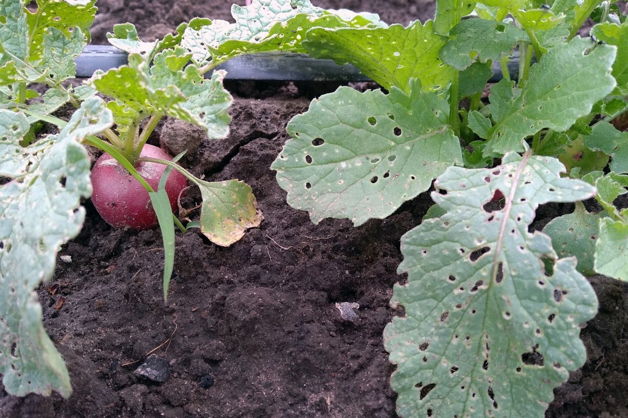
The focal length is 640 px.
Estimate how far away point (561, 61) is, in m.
0.191
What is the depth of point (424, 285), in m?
0.175
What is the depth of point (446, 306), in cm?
17.5
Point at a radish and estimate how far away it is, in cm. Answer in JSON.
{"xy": [131, 192], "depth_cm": 22.1}
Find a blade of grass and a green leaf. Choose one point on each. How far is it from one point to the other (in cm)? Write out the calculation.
Blade of grass: pixel (166, 226), depth ≈ 19.9 cm
Green leaf: pixel (365, 153), depth ≈ 20.2 cm
Gap in the image plane ≈ 6.7 cm
Depth gap = 20.2 - 19.9 = 0.3 cm
Straight-line distance = √(gap in the image plane² + depth gap²) = √(6.7² + 0.3²) = 6.7 cm
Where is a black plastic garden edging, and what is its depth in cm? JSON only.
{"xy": [257, 67], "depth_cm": 27.8}
